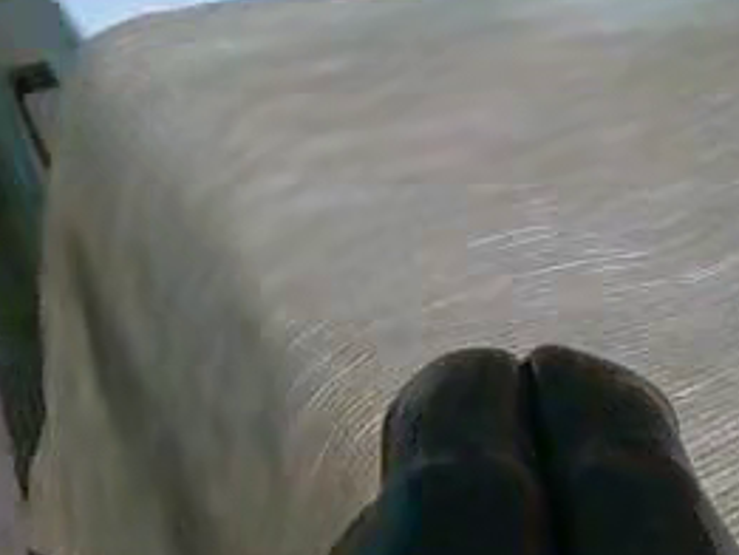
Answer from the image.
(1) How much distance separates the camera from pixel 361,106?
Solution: Approximately 23.1 cm
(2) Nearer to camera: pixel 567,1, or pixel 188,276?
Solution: Pixel 188,276
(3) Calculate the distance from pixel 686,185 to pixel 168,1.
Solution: Approximately 17.5 cm
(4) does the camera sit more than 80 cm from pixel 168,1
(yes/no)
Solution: No
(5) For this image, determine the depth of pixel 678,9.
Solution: Approximately 27.7 cm
